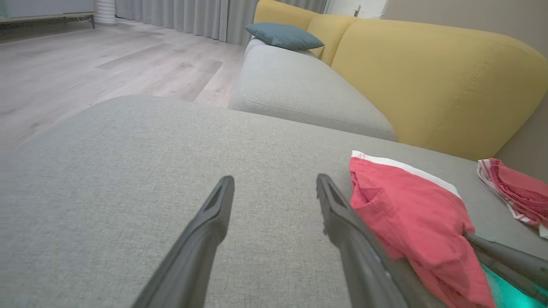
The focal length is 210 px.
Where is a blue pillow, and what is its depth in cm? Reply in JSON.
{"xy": [284, 36], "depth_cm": 151.8}
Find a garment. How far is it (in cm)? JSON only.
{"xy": [411, 210], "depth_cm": 20.5}
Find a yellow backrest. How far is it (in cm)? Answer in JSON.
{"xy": [428, 77], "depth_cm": 65.5}
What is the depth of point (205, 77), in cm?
166.7
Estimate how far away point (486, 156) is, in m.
0.668
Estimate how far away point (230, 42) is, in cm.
331.4
